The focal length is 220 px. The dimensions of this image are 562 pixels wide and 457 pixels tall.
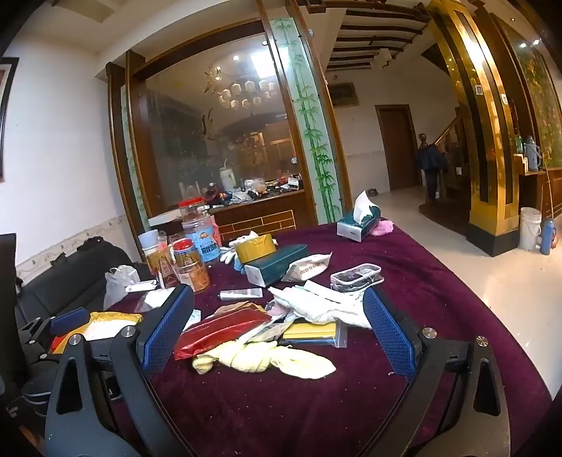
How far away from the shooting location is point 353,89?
3752 millimetres

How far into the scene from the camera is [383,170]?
13.835ft

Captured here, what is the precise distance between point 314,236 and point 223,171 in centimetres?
105.1

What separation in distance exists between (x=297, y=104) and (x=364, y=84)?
3701mm

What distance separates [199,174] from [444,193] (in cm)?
322.2

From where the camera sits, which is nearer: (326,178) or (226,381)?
(226,381)

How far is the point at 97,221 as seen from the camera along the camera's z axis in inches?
53.82

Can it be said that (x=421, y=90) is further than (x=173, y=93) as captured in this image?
Yes

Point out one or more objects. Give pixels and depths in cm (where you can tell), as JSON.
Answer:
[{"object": "clear sleeve", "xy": [311, 332]}, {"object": "pale yellow cloth", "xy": [266, 358], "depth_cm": 25.5}]

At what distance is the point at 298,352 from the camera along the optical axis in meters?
0.26

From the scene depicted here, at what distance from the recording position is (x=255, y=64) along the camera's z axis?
1.23 meters

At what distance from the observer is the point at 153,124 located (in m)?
1.45

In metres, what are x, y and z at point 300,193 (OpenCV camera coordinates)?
(0.139, -0.228, 1.357)

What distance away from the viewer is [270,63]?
3.990 feet

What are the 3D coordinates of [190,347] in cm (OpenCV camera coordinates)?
(-12.7, 17.1, 26.2)

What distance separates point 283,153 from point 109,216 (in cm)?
161.6

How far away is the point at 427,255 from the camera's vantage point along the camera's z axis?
43.2cm
